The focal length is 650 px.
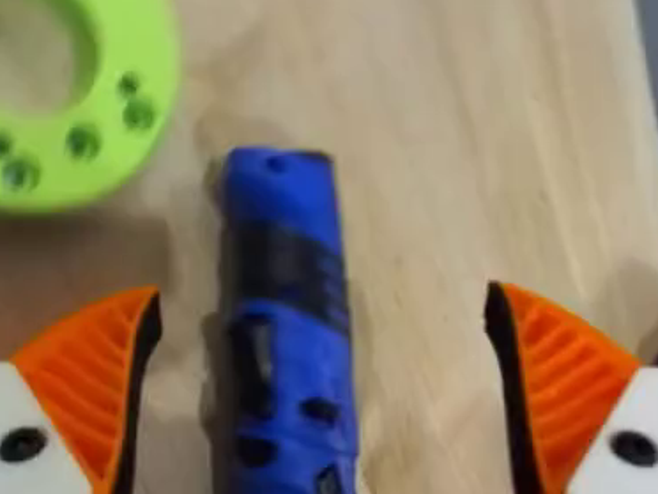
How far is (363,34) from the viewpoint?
26.3cm

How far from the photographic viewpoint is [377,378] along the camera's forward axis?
0.952 ft

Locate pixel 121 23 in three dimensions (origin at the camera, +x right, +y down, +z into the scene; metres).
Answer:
(-0.057, -0.062, 0.179)

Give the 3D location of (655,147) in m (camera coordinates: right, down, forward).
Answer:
(0.214, -0.065, 0.433)

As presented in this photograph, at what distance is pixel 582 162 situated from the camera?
0.38m

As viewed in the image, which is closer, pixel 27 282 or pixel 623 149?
pixel 27 282

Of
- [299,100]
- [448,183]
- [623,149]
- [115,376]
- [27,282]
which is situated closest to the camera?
[115,376]

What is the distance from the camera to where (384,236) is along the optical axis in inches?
11.23

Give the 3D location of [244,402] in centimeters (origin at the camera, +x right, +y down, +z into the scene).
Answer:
(-2.5, 4.6, 19.0)

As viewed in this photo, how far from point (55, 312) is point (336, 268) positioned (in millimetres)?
90

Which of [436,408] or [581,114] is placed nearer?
[436,408]

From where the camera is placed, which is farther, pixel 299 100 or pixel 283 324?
pixel 299 100

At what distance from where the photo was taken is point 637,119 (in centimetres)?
41.6

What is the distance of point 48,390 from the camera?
6.54 inches

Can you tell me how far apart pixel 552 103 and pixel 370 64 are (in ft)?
0.44

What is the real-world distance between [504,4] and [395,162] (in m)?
0.10

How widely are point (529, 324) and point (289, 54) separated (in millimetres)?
135

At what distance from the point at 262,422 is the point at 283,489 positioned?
0.067 feet

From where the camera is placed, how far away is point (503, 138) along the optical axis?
1.085 ft

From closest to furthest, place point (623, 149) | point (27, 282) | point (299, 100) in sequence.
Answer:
point (27, 282) → point (299, 100) → point (623, 149)

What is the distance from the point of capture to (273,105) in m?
0.24

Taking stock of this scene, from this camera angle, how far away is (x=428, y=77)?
0.29m

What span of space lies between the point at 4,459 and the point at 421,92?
219 millimetres
